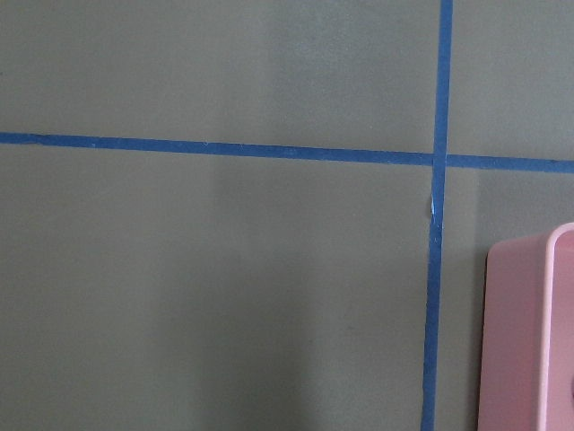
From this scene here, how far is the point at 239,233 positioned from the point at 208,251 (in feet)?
0.100

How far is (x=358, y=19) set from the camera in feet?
1.144

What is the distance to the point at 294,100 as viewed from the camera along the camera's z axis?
1.141 ft

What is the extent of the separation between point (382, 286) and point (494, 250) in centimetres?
8.8

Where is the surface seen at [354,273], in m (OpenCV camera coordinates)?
(0.054, 0.048, 0.335)

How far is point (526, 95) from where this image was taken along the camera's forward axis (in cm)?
33.5

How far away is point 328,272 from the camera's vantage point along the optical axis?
0.337m

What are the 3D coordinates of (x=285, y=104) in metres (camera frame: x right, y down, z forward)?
(-0.002, -0.092, 0.348)

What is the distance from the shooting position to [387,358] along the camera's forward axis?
0.329 meters

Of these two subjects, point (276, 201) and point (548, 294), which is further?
point (276, 201)

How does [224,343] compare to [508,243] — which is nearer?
[508,243]

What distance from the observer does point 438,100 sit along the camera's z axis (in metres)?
0.340

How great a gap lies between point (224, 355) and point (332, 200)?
0.153m

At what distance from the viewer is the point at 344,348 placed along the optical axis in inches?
13.07

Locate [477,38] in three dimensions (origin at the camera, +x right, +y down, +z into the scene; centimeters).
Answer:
(15.6, -14.5, 34.1)

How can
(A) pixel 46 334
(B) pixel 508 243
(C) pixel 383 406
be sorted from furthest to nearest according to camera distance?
(A) pixel 46 334
(C) pixel 383 406
(B) pixel 508 243

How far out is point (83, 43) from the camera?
36.4 cm

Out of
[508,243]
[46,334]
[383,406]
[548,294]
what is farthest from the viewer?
[46,334]

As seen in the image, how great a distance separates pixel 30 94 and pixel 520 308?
0.420 m

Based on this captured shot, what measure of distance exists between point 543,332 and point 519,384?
0.148ft

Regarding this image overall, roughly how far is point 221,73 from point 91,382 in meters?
0.281

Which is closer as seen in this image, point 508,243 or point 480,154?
point 508,243

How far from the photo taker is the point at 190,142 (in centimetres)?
35.1
